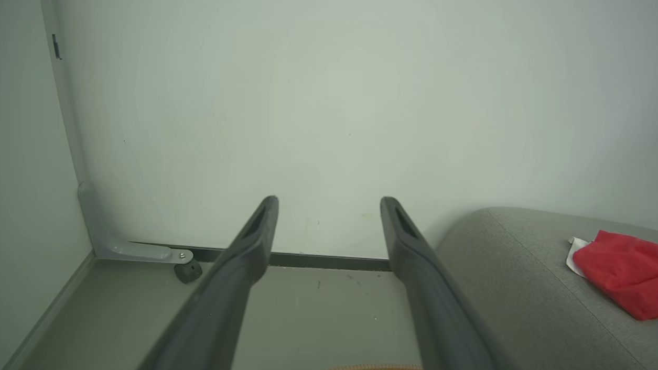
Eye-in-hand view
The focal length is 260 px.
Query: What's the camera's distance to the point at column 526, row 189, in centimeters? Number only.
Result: 73.5
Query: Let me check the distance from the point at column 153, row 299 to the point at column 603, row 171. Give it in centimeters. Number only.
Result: 131.1
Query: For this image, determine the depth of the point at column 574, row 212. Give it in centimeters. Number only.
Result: 81.5
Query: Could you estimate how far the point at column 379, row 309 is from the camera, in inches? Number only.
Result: 27.9
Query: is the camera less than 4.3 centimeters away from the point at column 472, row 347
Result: No.
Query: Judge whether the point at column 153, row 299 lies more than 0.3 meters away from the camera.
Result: Yes.
